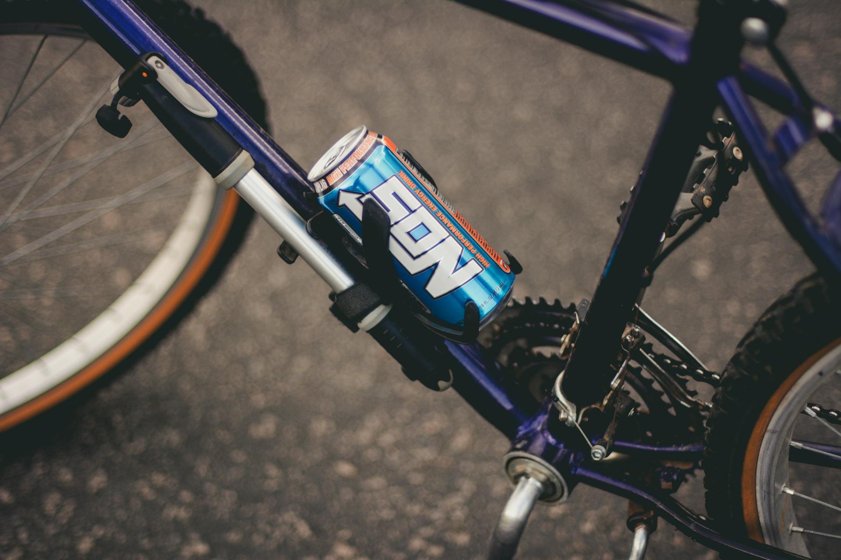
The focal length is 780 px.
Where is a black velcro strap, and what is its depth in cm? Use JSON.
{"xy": [357, 301], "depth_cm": 53.9}
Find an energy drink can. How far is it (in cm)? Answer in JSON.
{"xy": [415, 230], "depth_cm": 51.4}
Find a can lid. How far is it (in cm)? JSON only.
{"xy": [336, 153], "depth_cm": 51.3}
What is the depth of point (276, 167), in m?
0.545
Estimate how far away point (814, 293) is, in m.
0.452
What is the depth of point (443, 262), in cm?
52.1
